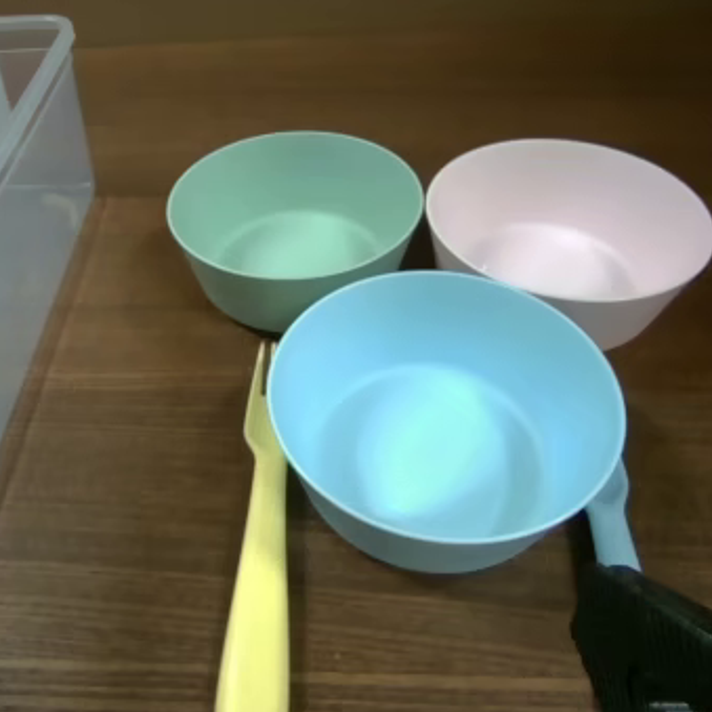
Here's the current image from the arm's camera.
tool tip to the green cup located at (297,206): 0.31 m
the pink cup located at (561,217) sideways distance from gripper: right: 0.15 m
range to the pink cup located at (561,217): 0.35 m
